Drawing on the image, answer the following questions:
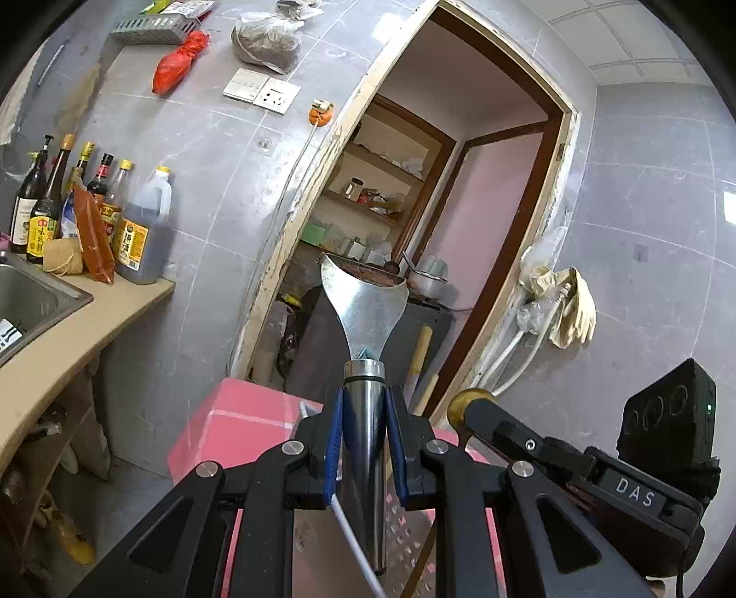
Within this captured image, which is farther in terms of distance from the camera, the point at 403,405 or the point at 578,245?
the point at 578,245

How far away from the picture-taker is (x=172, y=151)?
45.9cm

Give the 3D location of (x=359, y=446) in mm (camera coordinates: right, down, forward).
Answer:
(-2, 50, 106)

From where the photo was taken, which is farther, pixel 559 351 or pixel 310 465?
pixel 559 351

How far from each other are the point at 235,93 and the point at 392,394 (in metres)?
0.717

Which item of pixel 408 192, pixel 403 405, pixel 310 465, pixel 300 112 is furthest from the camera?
pixel 408 192

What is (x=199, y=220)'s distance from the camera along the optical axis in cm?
54.2

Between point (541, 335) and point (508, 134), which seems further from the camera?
point (508, 134)

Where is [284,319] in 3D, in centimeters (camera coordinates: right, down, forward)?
(-45.4, -0.6, 159.4)

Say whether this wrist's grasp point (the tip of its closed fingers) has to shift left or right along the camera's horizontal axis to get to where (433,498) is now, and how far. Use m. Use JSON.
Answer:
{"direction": "right", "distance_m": 0.020}

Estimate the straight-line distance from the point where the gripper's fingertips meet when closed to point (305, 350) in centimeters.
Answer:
142.5

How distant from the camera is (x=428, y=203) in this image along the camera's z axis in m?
1.894

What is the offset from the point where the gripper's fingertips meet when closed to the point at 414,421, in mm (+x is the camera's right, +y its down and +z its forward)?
(19, 3, -30)

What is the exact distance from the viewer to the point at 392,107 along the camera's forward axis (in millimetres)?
1584

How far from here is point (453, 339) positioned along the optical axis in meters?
1.276

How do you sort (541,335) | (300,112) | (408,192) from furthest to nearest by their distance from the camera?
(408,192)
(541,335)
(300,112)

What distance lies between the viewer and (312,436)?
0.089 m

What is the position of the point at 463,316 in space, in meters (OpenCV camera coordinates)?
(0.472, -0.015, 1.281)

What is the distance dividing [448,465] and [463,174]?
1.999 metres

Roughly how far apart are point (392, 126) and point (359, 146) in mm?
352

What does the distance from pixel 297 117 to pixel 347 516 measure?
0.709m

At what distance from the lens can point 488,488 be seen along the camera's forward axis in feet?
0.218

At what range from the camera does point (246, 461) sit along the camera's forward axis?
26.3 cm

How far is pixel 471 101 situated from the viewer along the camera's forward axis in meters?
1.468

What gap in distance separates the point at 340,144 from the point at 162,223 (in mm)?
445

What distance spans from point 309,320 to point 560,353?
1272 mm

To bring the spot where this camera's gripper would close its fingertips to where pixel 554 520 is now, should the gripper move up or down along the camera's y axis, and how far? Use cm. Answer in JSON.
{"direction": "down", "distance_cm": 2.0}
